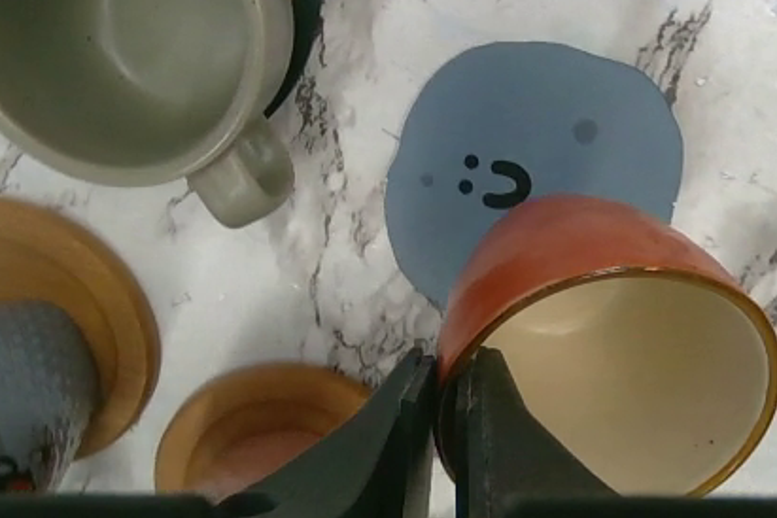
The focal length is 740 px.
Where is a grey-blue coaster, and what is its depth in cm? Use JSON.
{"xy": [513, 121], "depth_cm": 21.1}
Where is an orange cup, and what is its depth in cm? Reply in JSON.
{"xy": [643, 358], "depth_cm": 17.2}
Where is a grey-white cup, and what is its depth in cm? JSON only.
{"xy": [114, 12], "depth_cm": 19.0}
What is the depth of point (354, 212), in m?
0.221
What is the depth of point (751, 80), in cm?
21.0
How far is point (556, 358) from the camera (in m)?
0.183
